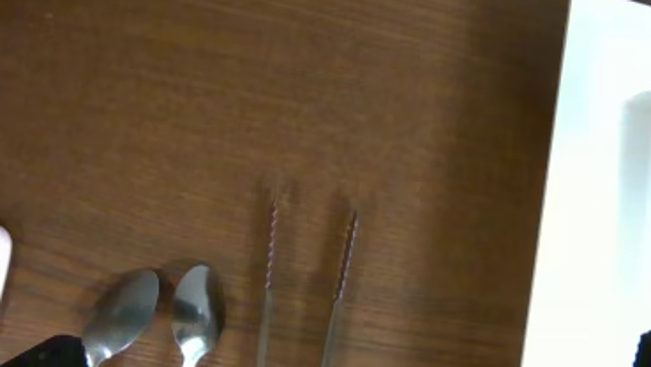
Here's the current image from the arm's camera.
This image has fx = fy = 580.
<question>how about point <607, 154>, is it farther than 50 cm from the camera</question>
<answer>Nope.</answer>
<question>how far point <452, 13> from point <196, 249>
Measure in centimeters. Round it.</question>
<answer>19 cm.</answer>
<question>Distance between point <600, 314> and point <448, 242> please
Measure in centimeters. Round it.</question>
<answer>9 cm.</answer>
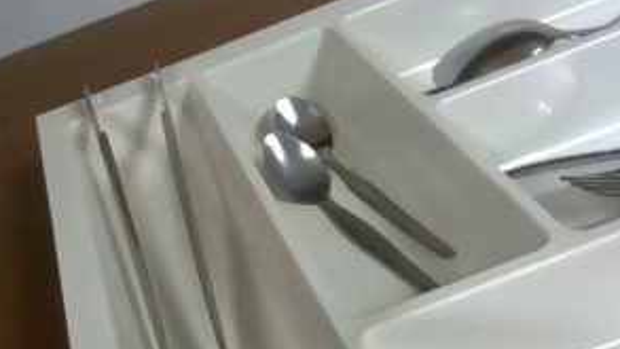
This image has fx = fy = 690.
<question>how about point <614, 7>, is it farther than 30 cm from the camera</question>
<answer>Yep.</answer>
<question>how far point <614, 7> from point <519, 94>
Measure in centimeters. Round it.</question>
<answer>15 cm.</answer>
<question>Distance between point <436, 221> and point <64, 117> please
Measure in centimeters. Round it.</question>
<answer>20 cm.</answer>
